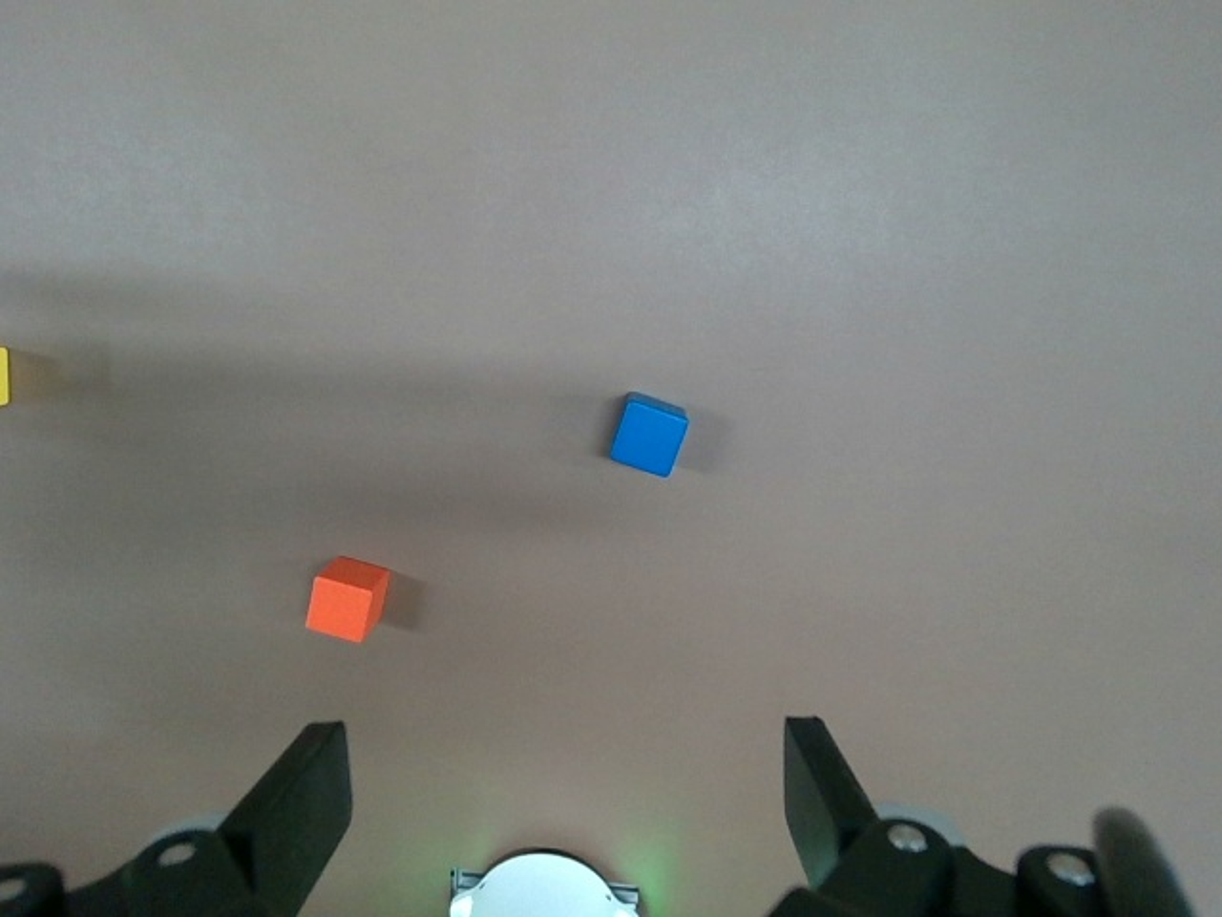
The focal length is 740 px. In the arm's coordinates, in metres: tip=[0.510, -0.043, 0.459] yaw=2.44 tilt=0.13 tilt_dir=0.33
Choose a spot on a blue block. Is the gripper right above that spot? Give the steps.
Blue block: at (652, 434)
Spot straight below the gripper: (631, 416)
Error right in the image ≈ 0.016 m
Error up in the image ≈ -0.014 m
Image right, in the arm's axes = (cos(yaw), sin(yaw)) = (cos(2.44), sin(2.44)) = (-0.764, 0.645)
Image up, in the arm's axes = (-sin(yaw), cos(yaw)) = (-0.645, -0.764)
Move = error right * image right + error up * image up = 0.016 * (-0.764, 0.645) + (-0.014) * (-0.645, -0.764) = (-0.003, 0.021) m
Target = tip + move = (0.510, -0.043) + (-0.003, 0.021) = (0.507, -0.022) m
Distance to move = sqrt((-0.003)^2 + 0.021^2) = 0.021 m
Lined up (within 0.02 m)? 0.021 >= 0.02, so no
